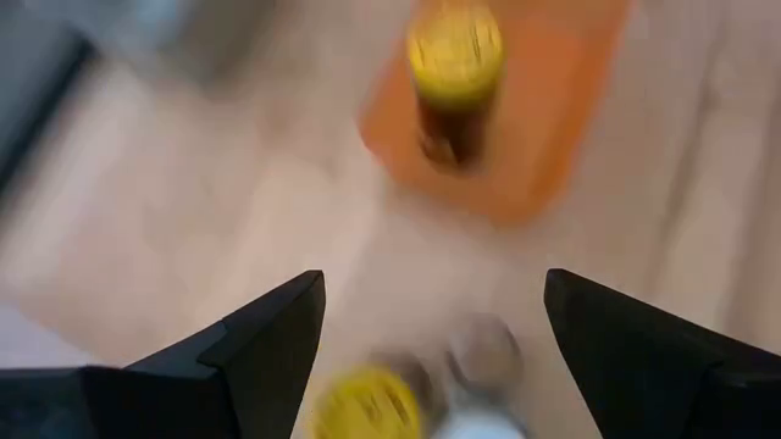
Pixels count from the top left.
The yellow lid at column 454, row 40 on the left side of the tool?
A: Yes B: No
B
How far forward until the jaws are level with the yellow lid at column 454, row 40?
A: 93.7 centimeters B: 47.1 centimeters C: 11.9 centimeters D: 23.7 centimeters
C
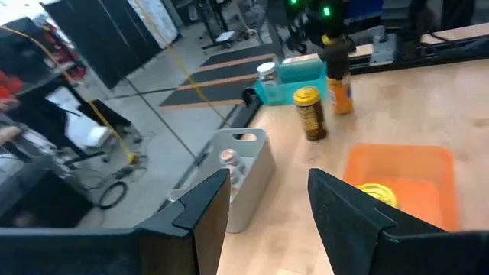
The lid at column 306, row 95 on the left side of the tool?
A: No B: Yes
A
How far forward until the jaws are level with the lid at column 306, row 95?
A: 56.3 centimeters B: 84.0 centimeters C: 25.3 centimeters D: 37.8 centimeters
D
